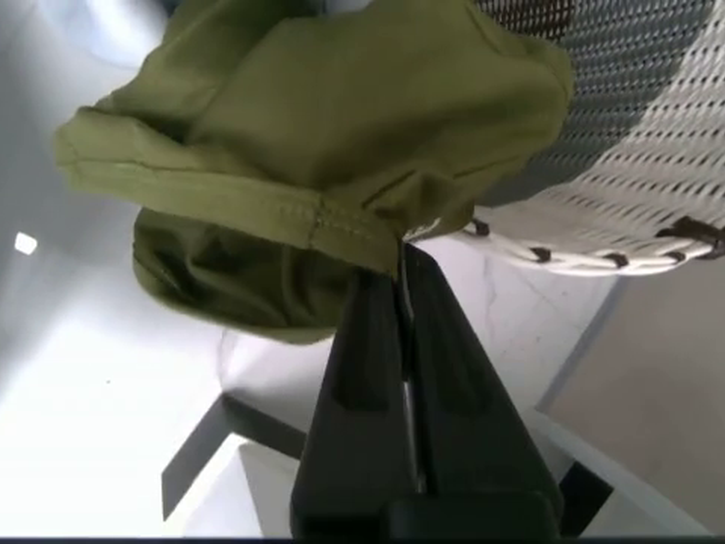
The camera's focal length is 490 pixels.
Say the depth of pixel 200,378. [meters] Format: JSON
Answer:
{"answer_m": 0.655}
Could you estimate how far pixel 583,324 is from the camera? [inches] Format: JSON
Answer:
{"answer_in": 36.2}
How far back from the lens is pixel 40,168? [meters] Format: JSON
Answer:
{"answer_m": 0.511}
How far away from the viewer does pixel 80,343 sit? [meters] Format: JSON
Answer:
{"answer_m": 0.585}
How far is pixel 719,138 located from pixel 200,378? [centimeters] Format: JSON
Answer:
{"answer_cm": 61.3}
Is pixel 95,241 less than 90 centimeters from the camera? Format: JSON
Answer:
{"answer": true}
